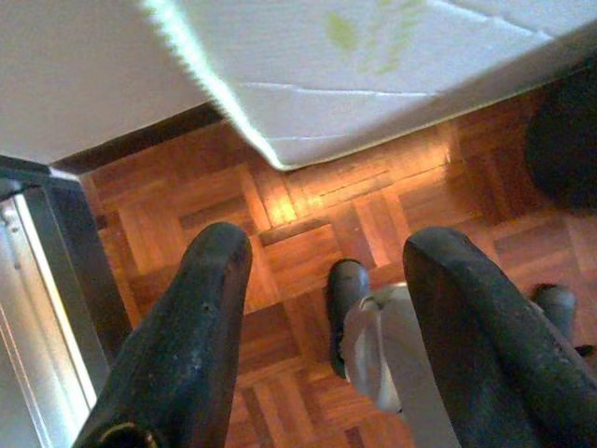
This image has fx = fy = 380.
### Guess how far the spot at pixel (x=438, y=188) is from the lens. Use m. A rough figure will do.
Approx. 0.68 m

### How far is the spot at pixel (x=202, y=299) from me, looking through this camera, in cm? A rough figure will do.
Approx. 7 cm

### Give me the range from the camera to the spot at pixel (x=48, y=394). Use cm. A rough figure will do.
Approx. 61 cm

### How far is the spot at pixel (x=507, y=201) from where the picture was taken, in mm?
Approx. 675 mm

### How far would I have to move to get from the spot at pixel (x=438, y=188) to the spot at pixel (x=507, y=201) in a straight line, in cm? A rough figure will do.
Approx. 13 cm

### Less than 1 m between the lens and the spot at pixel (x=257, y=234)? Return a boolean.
True

